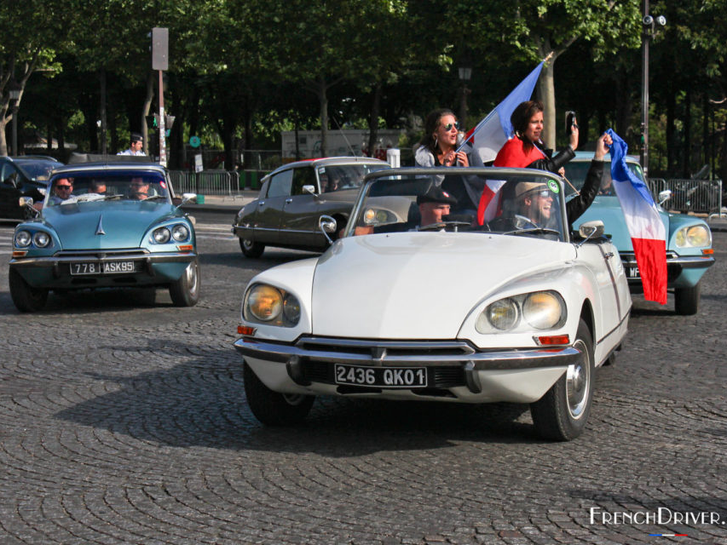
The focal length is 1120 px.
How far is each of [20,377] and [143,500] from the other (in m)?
3.36

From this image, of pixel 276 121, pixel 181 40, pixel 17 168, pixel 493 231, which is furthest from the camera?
pixel 276 121

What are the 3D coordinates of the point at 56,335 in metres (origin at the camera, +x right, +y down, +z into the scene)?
(-2.68, 0.55, 9.80)

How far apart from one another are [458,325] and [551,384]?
54cm

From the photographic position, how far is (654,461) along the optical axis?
534 centimetres

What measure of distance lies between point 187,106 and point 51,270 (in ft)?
172

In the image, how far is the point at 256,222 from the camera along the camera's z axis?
58.4 feet

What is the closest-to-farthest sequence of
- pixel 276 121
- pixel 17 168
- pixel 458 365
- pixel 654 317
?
pixel 458 365, pixel 654 317, pixel 17 168, pixel 276 121

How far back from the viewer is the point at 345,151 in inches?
2036

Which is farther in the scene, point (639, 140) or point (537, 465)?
point (639, 140)

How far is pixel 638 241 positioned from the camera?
8.23m

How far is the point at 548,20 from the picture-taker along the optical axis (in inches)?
1118

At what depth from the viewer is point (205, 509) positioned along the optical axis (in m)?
4.64

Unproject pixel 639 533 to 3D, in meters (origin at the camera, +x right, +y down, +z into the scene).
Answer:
(1.05, 0.99, 4.27)

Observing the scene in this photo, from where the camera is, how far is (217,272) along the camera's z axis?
50.1 feet

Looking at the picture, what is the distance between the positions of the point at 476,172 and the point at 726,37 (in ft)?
92.0

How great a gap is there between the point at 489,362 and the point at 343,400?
1751 mm

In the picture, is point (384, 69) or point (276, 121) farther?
point (276, 121)

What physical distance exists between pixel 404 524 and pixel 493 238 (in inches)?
91.4

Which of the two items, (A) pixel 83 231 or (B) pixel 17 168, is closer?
(A) pixel 83 231

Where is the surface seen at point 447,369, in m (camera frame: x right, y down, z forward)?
(0.39, 0.46, 5.30)

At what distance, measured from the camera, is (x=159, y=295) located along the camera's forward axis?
1277cm

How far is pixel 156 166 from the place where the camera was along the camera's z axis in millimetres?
12713
